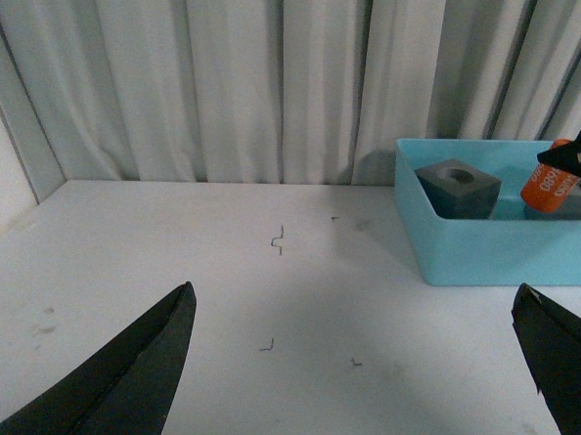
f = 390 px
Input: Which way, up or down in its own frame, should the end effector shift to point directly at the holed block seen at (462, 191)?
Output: Down.
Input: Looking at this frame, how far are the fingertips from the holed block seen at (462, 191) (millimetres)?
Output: 449 mm.
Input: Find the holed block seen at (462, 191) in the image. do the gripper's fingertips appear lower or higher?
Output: Lower.
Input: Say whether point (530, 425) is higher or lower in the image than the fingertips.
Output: Lower.
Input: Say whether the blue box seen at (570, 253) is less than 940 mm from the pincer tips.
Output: Yes.
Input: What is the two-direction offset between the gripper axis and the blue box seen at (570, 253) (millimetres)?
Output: 290 mm right, then 200 mm down.
